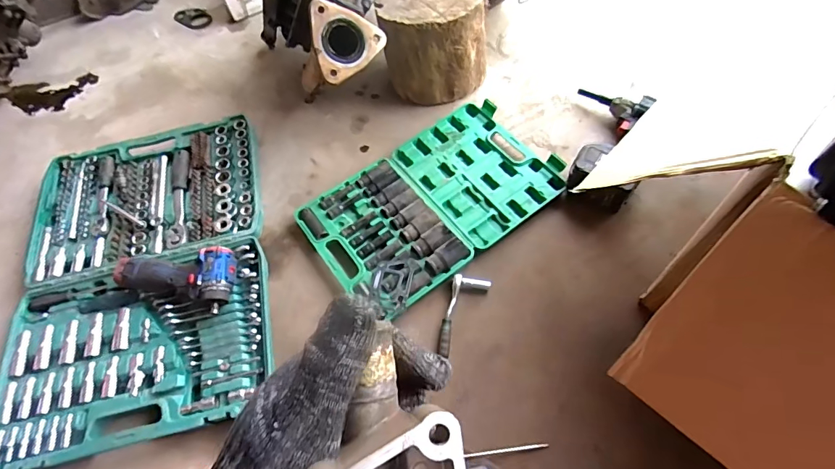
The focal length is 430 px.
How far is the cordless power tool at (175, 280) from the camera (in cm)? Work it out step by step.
Opposite edges: (119, 260), (232, 293)
Physical span across the line of sight ≈ 21.2 cm
Span in the image = √((232 − 119)² + (293 − 260)²) = 118 px
Distance = focal length × physical span ÷ span in the image = 430 × 21.2 ÷ 118 = 77.3 cm
